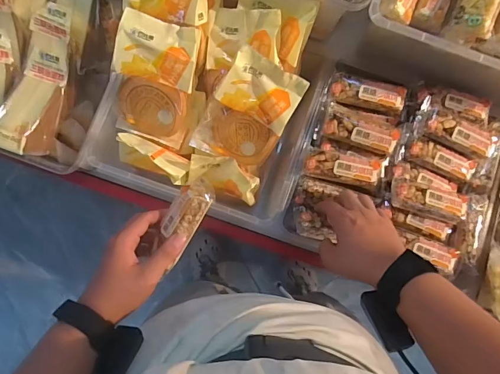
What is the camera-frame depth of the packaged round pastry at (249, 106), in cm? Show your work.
Opposite edges: (269, 60), (213, 155)
Actual size across the view ≈ 15.7 cm
Size in the image = √((269 - 213)² + (155 - 60)²) = 110 px
Focal length ≈ 370 px
Distance = focal length · actual size / size in the image = 370 · 15.7 / 110 = 52.8 cm
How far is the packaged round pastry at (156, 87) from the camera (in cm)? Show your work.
Opposite edges: (159, 19), (146, 137)
Actual size across the view ≈ 16.8 cm
Size in the image = √((159 - 146)² + (137 - 19)²) = 119 px
Distance = focal length · actual size / size in the image = 370 · 16.8 / 119 = 52.2 cm
